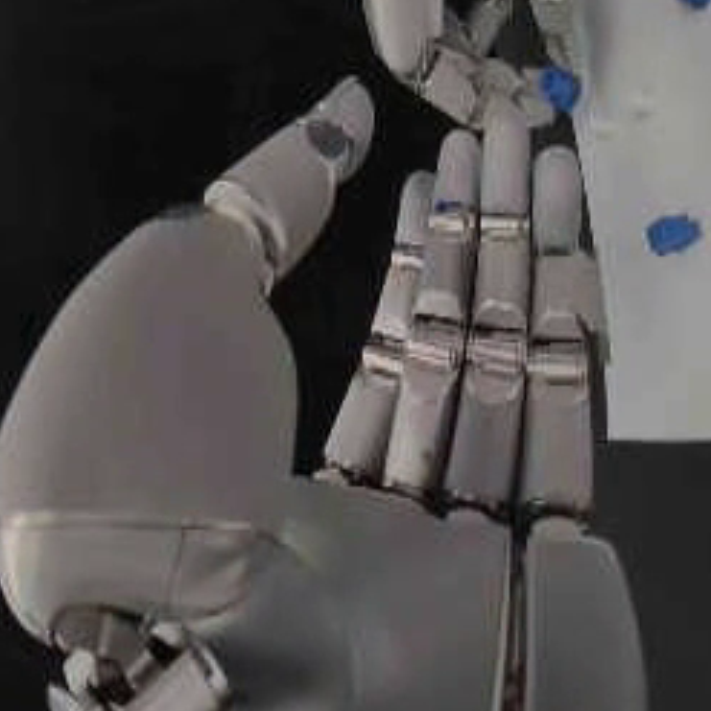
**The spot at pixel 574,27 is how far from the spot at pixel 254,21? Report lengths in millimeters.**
The spot at pixel 254,21 and the spot at pixel 574,27 are 676 mm apart.

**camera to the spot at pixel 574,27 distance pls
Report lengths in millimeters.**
The depth of the spot at pixel 574,27 is 225 mm.

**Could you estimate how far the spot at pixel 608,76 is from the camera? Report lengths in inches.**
From the viewpoint of this photo, the spot at pixel 608,76 is 7.8 in away.

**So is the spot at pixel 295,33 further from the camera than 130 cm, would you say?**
no

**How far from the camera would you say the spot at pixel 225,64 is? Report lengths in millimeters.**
The estimated depth of the spot at pixel 225,64 from the camera is 650 mm.

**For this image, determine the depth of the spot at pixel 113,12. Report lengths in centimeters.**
The spot at pixel 113,12 appears at a camera distance of 65.7 cm.

